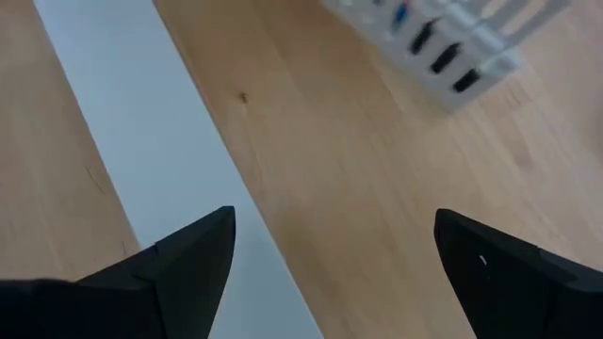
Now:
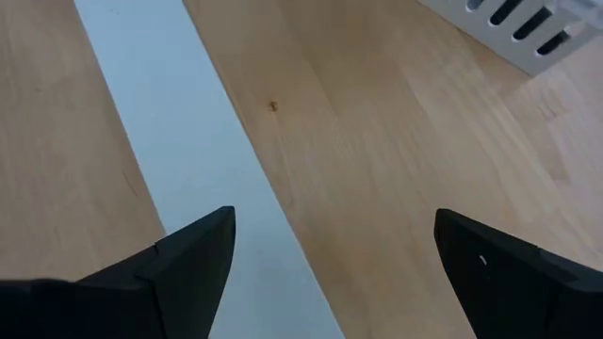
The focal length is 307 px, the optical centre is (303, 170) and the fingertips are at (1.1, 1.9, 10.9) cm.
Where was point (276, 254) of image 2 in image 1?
[249, 249]
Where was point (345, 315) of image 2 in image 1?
[323, 314]
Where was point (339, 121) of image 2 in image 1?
[311, 115]
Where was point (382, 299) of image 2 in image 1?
[359, 295]
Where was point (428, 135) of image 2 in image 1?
[402, 130]
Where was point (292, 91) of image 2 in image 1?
[262, 83]
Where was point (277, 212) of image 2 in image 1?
[249, 205]
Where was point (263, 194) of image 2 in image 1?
[233, 187]
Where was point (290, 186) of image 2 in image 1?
[262, 179]
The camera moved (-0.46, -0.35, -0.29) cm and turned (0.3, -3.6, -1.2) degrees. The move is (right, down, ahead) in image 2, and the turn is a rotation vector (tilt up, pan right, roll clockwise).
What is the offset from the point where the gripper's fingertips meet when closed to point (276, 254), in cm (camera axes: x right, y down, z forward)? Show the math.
Same point in image 1: (249, 249)
Lens distortion: small
Without the rotation = (249, 249) rotated by (-0.3, 3.6, 1.2) degrees = (267, 249)
Disparity in x = 267 - 276 = -9 px, too small to triangulate
Estimated depth ≈ 15.4 cm
Right of the camera = (x - centre x) × depth / focal length = (276 - 303) × 15.4 / 307 = -1.4 cm
Down from the camera = (y - centre y) × depth / focal length = (254 - 170) × 15.4 / 307 = 4.2 cm
Offset = (right, down, depth) - fingertips = (-1.4, 4.2, 15.4) - (1.1, 1.9, 10.9) = (-2.5, 2.3, 4.5) cm
If I closed now, would that point be between the fingertips? no
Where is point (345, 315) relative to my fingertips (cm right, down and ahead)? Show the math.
Same point in image 1: (323, 314)
Lens distortion: small
Without the rotation = (323, 314) rotated by (-0.3, 3.6, 1.2) degrees = (339, 317)
Disparity in x = 339 - 345 = -6 px, too small to triangulate
Estimated depth ≈ 14.9 cm
Right of the camera = (x - centre x) × depth / focal length = (345 - 303) × 14.9 / 307 = 2.0 cm
Down from the camera = (y - centre y) × depth / focal length = (315 - 170) × 14.9 / 307 = 7.0 cm
Offset = (right, down, depth) - fingertips = (2.0, 7.0, 14.9) - (1.1, 1.9, 10.9) = (0.9, 5.1, 4.0) cm
If I closed now, would that point be between the fingertips? no
